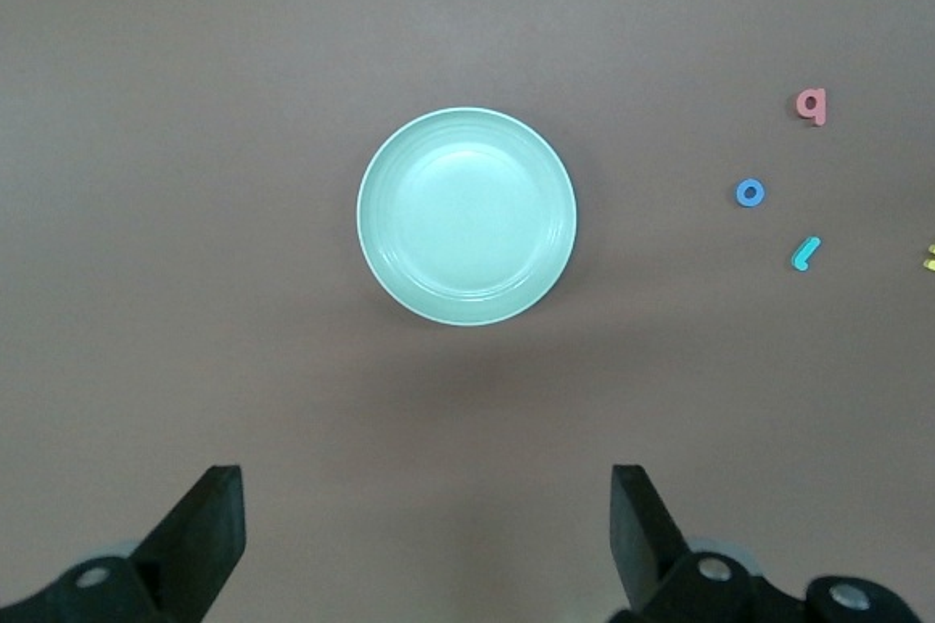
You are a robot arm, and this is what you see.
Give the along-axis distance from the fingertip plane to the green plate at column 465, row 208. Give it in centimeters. It's 42.1 cm.
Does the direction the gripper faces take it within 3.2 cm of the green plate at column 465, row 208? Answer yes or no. no
